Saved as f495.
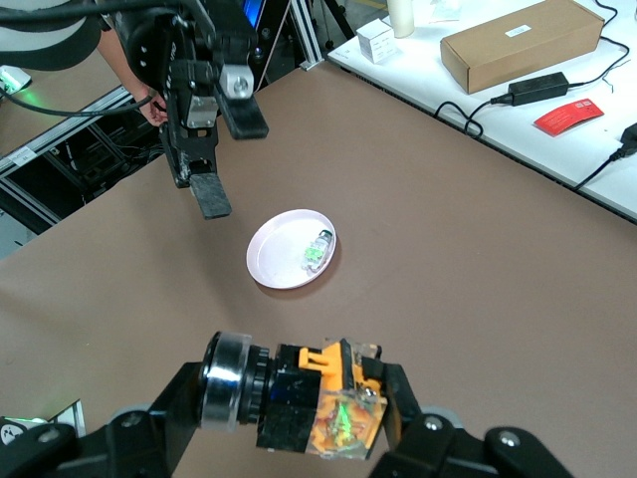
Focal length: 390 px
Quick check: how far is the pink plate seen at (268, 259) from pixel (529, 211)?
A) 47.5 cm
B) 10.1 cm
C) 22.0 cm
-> A
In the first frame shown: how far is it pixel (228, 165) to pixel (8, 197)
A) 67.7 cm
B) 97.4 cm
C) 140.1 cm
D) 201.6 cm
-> B
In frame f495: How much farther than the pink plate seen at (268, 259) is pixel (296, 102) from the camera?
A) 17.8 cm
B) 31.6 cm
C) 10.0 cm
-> B
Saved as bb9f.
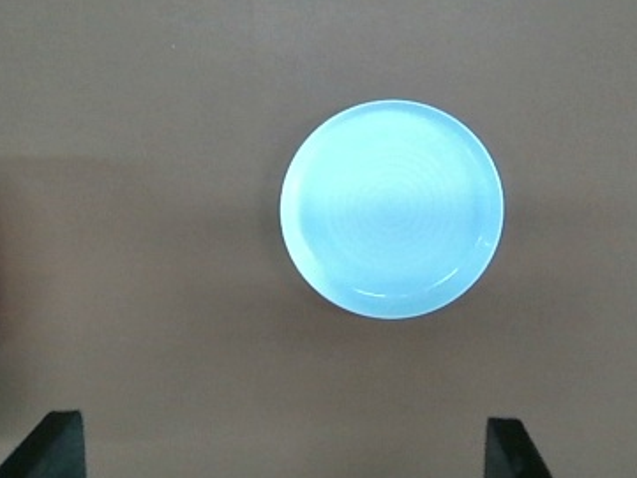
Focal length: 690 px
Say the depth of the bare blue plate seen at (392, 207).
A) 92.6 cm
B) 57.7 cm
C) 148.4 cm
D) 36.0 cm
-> B
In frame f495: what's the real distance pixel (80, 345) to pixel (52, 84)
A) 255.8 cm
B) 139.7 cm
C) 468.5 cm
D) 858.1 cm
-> B
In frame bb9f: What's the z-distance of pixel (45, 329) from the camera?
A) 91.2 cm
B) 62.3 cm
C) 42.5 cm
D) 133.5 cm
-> B
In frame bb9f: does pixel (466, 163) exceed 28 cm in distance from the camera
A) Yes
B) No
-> A
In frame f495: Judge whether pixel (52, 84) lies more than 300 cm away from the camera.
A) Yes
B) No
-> B
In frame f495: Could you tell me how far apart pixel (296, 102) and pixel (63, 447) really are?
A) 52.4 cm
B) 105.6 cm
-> B
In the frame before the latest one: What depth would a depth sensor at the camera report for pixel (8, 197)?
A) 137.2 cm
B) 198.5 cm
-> A
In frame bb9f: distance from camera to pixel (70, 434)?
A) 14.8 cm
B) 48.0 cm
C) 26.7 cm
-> A
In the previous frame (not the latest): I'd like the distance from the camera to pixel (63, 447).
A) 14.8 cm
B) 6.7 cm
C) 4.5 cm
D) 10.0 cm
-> D
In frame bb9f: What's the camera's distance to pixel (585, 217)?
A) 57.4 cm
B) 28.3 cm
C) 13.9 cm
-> A
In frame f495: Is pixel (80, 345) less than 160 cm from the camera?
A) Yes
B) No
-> A
